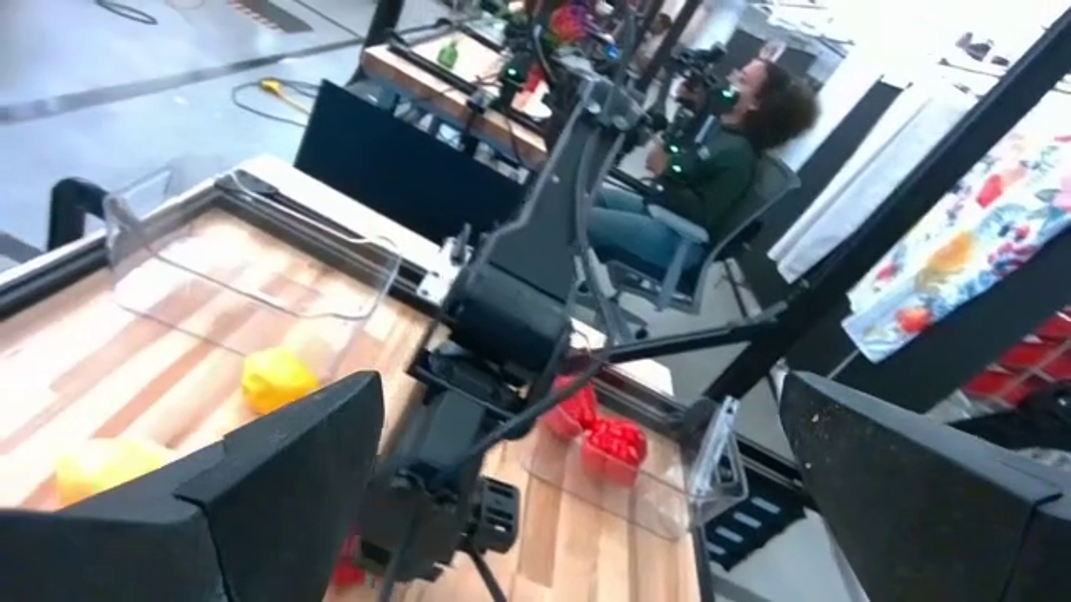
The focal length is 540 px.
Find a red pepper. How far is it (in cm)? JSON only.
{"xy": [614, 442], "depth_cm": 62.0}
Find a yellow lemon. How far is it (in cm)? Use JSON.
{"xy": [280, 378], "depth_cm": 50.0}
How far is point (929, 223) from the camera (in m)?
2.889
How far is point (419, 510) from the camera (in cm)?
27.9
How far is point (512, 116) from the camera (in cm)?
172.2
